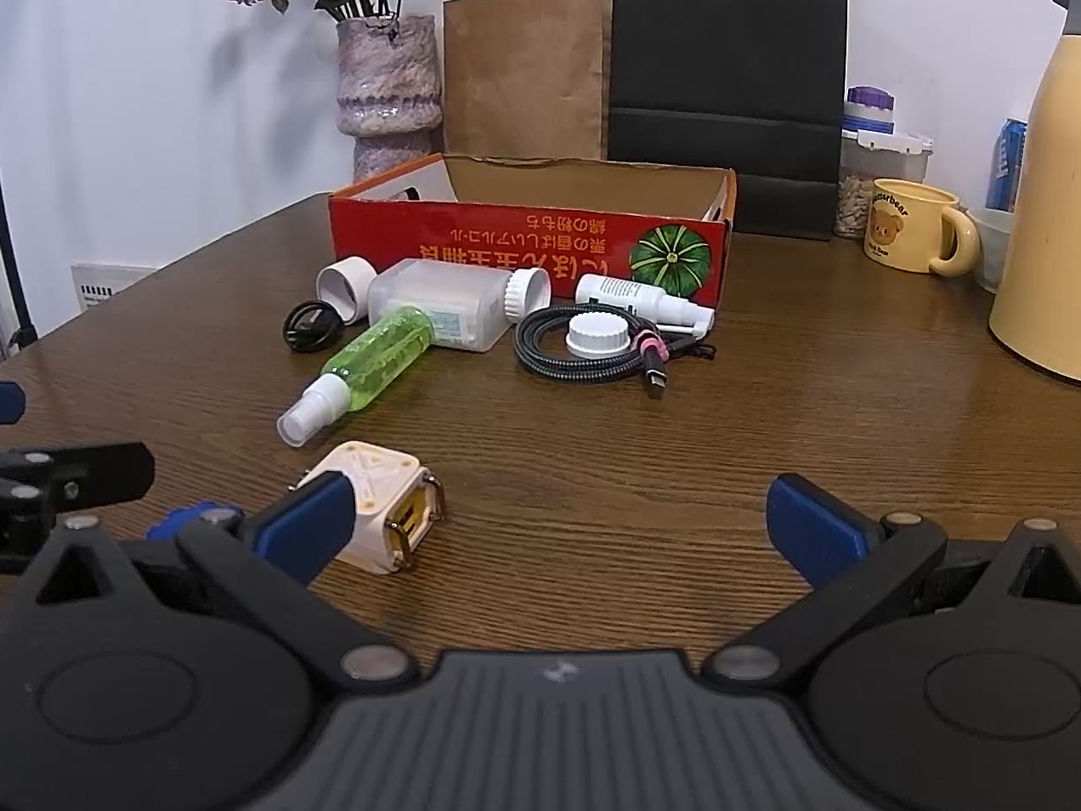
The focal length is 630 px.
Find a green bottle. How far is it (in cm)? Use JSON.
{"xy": [365, 365], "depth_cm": 33.5}
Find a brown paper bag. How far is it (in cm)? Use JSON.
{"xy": [521, 53], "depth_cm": 70.1}
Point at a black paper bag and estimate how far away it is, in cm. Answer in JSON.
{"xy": [729, 31], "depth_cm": 59.9}
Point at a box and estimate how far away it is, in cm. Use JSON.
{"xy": [648, 223], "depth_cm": 44.4}
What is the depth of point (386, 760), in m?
0.041
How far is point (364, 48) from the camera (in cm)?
66.8
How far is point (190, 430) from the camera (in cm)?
31.0
